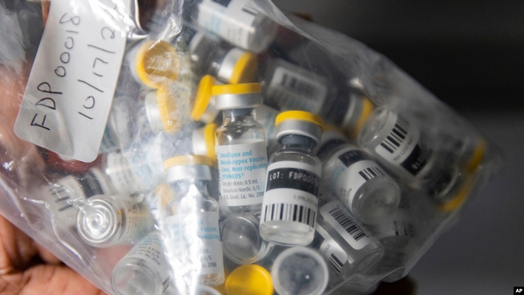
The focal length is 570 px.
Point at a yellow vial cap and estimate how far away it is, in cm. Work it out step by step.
Pixel: (187, 160)
Edges: (163, 162), (210, 159)
Apparent size = √((210 - 163)² + (162 - 159)²) = 47 px
Real size ≈ 1.4 cm
Distance from the camera = focal length × real size / apparent size = 570 × 1.4 / 47 = 17.0 cm
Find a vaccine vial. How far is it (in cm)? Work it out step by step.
Pixel: (293, 181)
Edges: (285, 245), (301, 111)
Apparent size = √((301 - 285)² + (245 - 111)²) = 135 px
Real size ≈ 3.8 cm
Distance from the camera = focal length × real size / apparent size = 570 × 3.8 / 135 = 16.0 cm
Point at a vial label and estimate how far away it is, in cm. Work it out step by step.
Pixel: (291, 193)
Edges: (284, 220), (299, 162)
Apparent size = √((299 - 284)² + (220 - 162)²) = 60 px
Real size ≈ 1.7 cm
Distance from the camera = focal length × real size / apparent size = 570 × 1.7 / 60 = 16.1 cm
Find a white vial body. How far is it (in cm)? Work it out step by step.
Pixel: (241, 164)
Edges: (241, 110), (242, 211)
Apparent size = √((242 - 241)² + (211 - 110)²) = 101 px
Real size ≈ 2.9 cm
Distance from the camera = focal length × real size / apparent size = 570 × 2.9 / 101 = 16.4 cm
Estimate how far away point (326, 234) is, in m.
0.17
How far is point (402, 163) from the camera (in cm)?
17.3
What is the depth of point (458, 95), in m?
0.23
